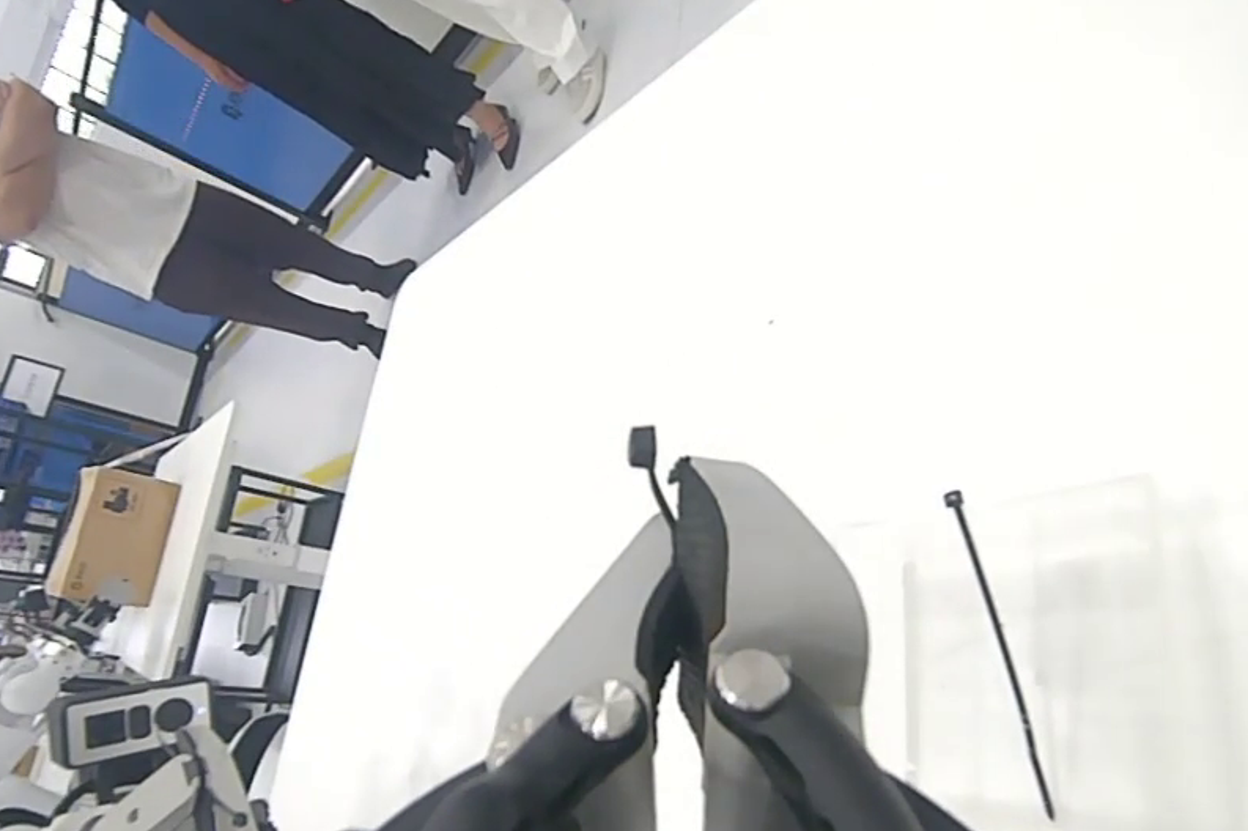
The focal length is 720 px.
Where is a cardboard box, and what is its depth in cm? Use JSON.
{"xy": [112, 545], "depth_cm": 152.6}
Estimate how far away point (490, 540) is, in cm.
48.6
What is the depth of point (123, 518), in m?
1.54
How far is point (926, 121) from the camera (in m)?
0.30
